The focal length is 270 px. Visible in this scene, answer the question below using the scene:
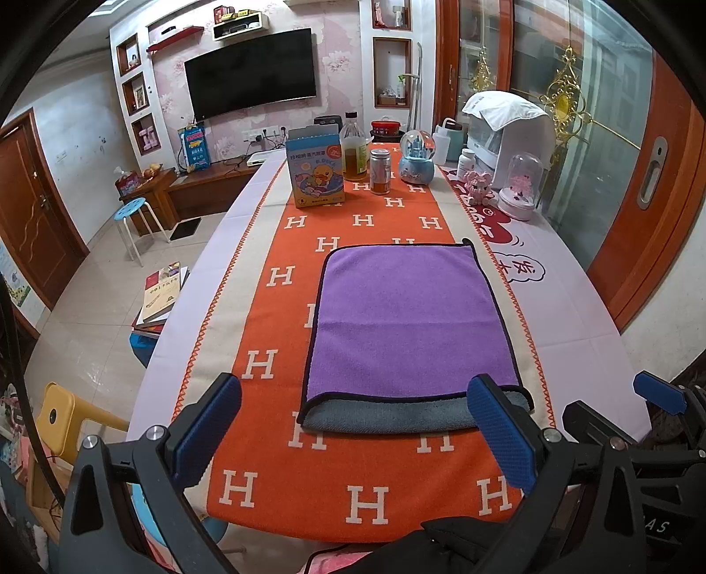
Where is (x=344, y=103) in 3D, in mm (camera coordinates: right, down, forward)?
(-58, -1618, 1816)

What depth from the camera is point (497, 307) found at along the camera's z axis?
0.406m

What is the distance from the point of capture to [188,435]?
6.7 centimetres

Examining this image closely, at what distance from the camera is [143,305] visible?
0.694 m

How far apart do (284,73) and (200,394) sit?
2.299 metres

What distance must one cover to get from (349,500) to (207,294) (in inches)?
16.26

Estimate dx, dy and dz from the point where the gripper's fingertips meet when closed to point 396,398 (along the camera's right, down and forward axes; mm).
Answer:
(56, 87, 186)

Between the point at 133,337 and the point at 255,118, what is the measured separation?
206.8cm

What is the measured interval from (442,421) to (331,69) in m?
2.386

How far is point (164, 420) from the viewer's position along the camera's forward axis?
29.5 centimetres

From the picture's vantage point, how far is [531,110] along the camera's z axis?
472 millimetres

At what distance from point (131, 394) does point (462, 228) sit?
1680 mm

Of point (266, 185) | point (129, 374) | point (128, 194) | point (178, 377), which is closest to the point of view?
point (178, 377)

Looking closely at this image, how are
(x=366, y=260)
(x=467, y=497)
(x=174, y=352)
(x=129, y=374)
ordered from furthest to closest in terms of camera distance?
(x=129, y=374)
(x=366, y=260)
(x=174, y=352)
(x=467, y=497)

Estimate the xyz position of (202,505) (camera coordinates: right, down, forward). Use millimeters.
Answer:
(-182, 252, 222)

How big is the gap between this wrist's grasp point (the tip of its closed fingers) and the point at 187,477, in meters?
0.090

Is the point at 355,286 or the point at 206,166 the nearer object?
the point at 355,286

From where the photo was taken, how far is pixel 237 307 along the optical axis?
1.419 ft

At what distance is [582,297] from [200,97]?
2.750m

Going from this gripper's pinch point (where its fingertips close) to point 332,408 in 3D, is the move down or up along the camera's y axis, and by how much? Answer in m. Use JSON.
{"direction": "down", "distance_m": 0.094}

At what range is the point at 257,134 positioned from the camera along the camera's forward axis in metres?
1.971

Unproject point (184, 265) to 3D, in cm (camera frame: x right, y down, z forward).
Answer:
(-123.5, -25.0, 172.4)

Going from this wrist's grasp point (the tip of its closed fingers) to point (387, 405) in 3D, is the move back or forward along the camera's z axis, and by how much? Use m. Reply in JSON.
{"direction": "forward", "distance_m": 0.179}

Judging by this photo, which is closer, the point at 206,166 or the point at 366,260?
the point at 366,260

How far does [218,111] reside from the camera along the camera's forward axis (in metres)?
1.722

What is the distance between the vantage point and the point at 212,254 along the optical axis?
538mm
